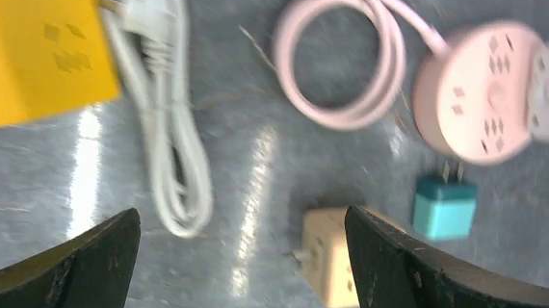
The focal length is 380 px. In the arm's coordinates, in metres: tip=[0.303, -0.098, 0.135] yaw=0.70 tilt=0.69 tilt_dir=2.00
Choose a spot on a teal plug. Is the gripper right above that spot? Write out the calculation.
Teal plug: at (445, 201)
Spot straight below the gripper: (209, 166)
Offset right in the picture ≈ 0.181 m
Offset up in the picture ≈ -0.035 m
Picture right, in the arm's axes = (cos(yaw), sin(yaw)) = (cos(0.70), sin(0.70)) = (0.765, 0.644)
Picture up, in the arm's axes = (-sin(yaw), cos(yaw)) = (-0.644, 0.765)
Move = offset right × picture right + offset up × picture up = 0.181 × (0.765, 0.644) + (-0.035) × (-0.644, 0.765) = (0.161, 0.090) m
Target = tip + move = (0.303, -0.098) + (0.161, 0.090) = (0.464, -0.008) m
Distance to move = √(0.161² + 0.090²) = 0.184 m
Lined up (within 0.02 m)? 0.184 ≥ 0.02, so no
